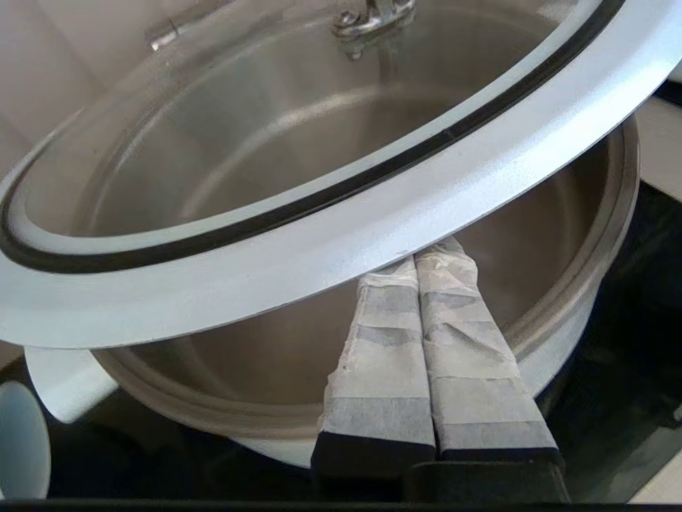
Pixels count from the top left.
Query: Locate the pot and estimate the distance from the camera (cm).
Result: (599, 234), 19.6 centimeters
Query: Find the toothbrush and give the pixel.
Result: not found
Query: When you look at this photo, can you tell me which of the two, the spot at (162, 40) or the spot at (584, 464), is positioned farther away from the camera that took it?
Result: spot at (162, 40)
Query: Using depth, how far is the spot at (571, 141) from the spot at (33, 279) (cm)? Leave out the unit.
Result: 18.2
